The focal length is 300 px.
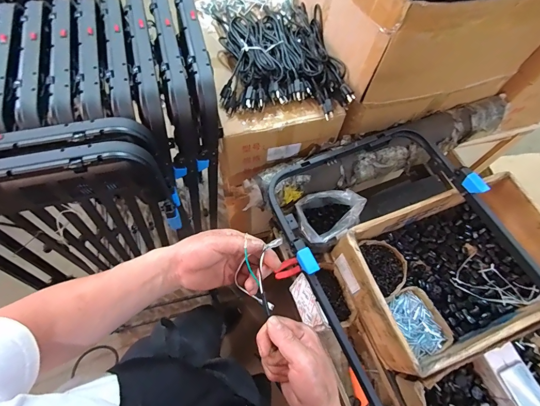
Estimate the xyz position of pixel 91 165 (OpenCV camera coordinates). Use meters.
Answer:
(-0.349, -0.073, 0.584)

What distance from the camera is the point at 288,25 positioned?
3.001 ft

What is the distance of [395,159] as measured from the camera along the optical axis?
0.852 metres

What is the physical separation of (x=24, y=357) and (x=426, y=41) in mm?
850

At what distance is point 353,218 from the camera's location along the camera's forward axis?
2.691 feet

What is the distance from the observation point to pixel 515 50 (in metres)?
0.792

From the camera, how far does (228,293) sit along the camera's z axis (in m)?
1.476

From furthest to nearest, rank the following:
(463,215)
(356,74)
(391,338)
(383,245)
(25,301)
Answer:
(463,215) > (383,245) > (356,74) > (391,338) > (25,301)

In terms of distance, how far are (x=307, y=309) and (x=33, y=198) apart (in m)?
0.676

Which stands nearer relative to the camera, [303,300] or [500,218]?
[303,300]

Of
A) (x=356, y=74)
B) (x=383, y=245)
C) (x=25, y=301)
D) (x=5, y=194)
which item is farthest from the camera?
(x=383, y=245)

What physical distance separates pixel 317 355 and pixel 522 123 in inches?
50.30

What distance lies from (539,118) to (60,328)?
5.230 feet

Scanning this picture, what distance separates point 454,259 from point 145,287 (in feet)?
2.849

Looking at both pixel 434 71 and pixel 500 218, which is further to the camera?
pixel 500 218

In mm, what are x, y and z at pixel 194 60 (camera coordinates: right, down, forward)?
(-175, -332, 698)

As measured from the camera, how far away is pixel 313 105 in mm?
834

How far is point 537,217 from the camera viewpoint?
32.00 inches

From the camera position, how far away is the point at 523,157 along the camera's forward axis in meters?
1.811

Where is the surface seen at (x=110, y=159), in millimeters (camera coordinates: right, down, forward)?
(-313, -85, 587)

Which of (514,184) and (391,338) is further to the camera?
(514,184)

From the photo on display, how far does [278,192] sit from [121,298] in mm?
481

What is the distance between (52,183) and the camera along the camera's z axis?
58.8 cm
